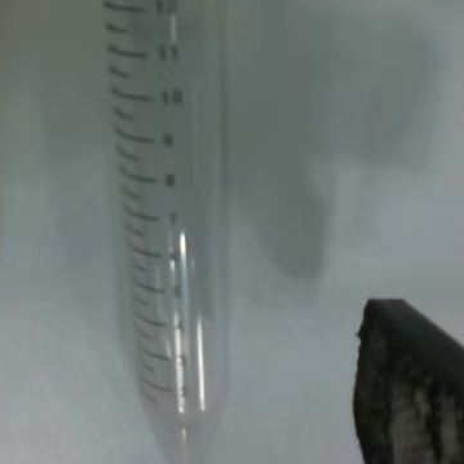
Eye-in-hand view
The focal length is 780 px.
### Give me the range from the camera to the test tube located at (159, 168).
[1] 6 cm
[2] 14 cm
[3] 30 cm
[2] 14 cm

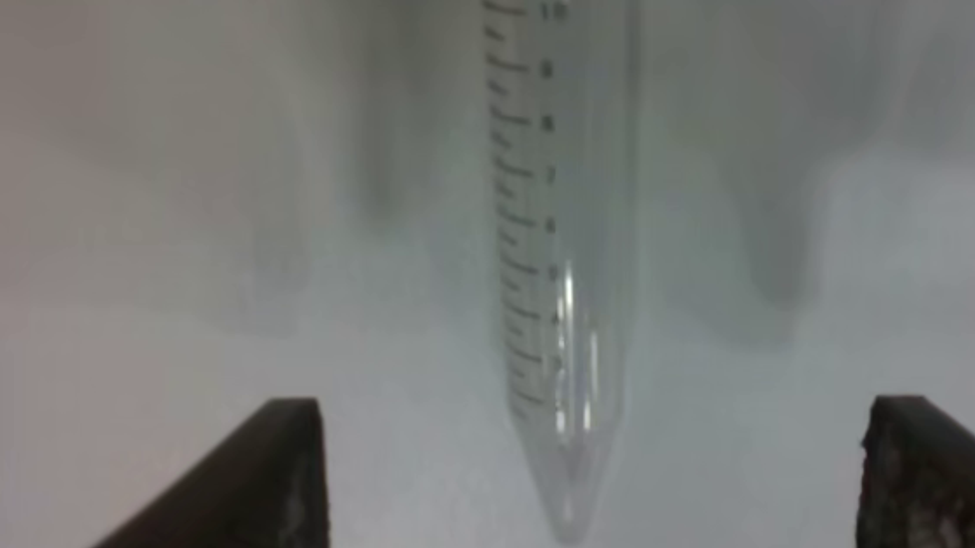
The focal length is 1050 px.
### Give me the range from the camera to the test tube located at (559, 183).
[1] 8 cm
[2] 15 cm
[2] 15 cm

